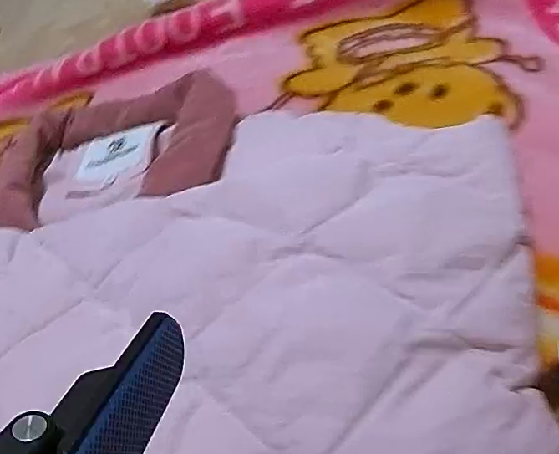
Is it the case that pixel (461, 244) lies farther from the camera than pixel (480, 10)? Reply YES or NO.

NO.

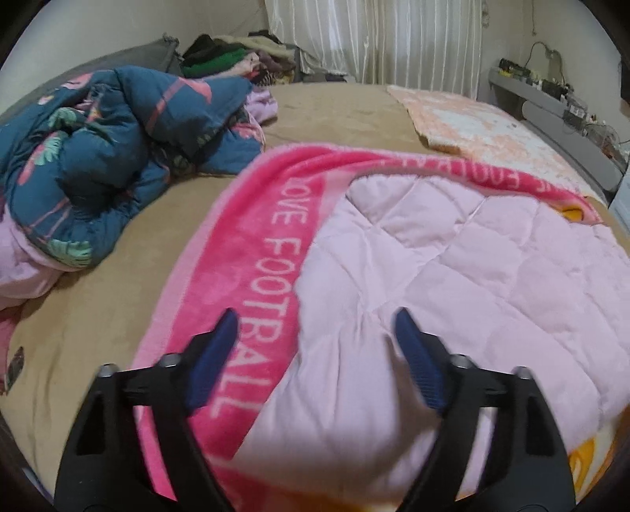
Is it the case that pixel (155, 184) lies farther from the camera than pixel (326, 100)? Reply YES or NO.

NO.

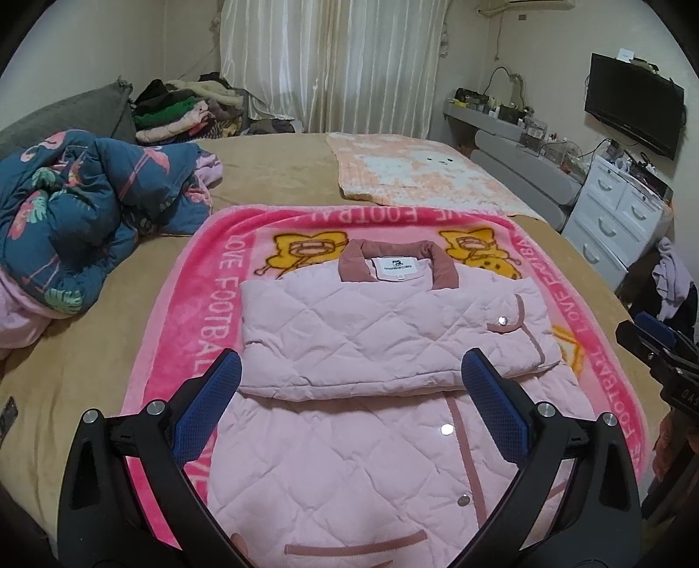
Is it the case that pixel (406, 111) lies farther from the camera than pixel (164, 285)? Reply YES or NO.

YES.

